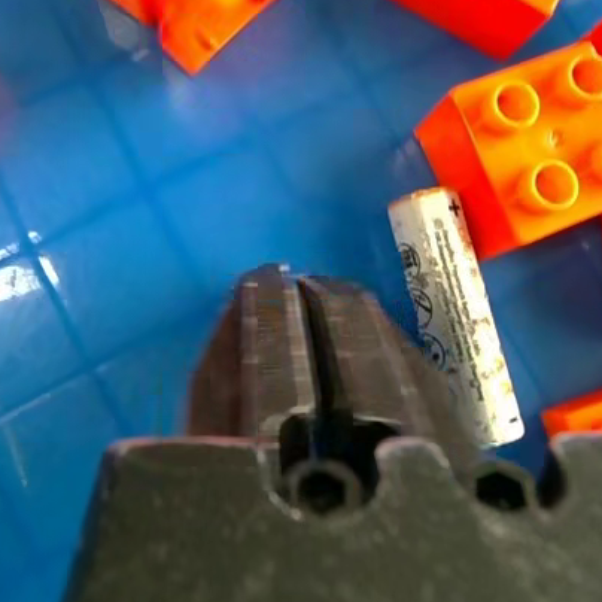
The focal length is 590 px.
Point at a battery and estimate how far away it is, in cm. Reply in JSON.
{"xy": [455, 307], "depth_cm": 10.8}
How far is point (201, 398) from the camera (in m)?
0.072
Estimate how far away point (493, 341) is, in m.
0.107
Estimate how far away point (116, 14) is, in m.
0.125
